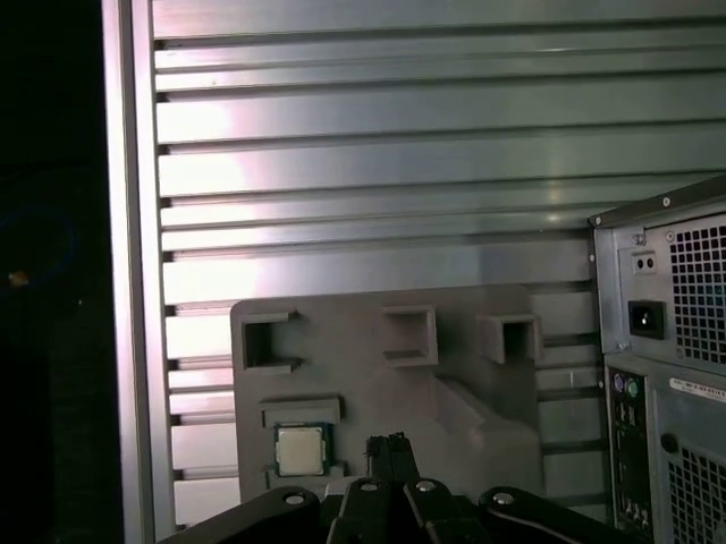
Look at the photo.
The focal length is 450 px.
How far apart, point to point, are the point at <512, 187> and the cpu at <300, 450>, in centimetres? Just about 24 cm.
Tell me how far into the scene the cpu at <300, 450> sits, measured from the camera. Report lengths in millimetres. Somewhere near 305 mm.
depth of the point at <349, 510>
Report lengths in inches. Roughly 4 in from the viewpoint.
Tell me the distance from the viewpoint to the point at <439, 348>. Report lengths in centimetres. It's about 33 cm away.
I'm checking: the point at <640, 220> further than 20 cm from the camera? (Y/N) Y
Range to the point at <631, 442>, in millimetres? 295 mm, roughly.
